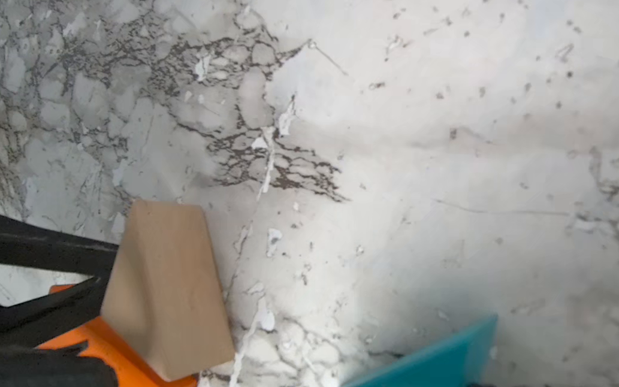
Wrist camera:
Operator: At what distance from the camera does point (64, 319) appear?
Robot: It's about 0.159 metres away.
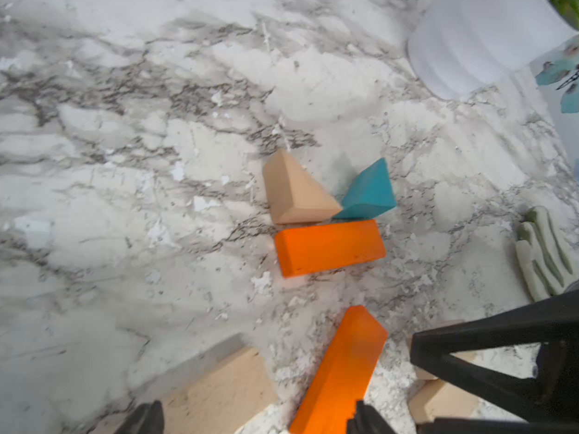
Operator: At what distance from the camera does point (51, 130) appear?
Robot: It's about 0.156 metres away.
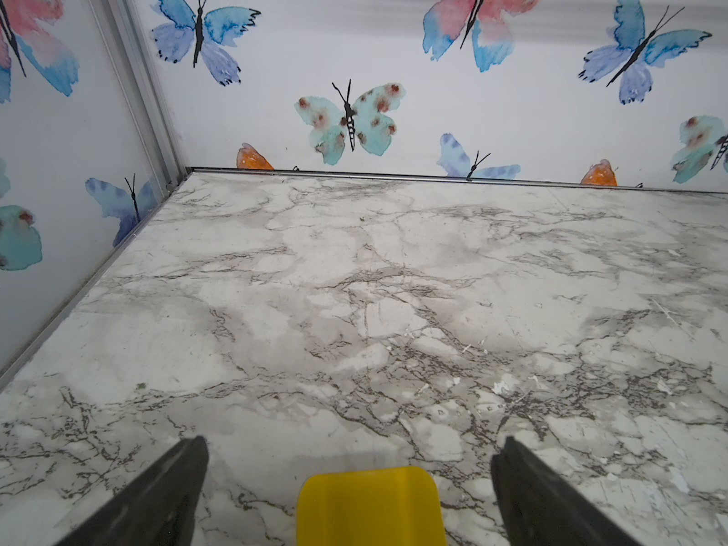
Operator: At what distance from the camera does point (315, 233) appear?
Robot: It's about 0.338 metres away.
